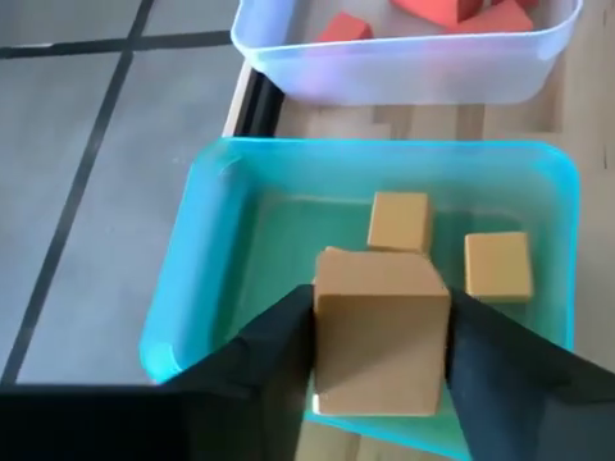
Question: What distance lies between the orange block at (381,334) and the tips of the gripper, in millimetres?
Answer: Around 19 millimetres to the orange block at (381,334).

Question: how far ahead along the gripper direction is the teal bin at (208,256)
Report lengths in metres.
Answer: The teal bin at (208,256): 0.119 metres.

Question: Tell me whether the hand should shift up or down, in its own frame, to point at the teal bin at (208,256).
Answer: It's down.

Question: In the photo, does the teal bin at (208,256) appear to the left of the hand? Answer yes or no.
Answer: yes

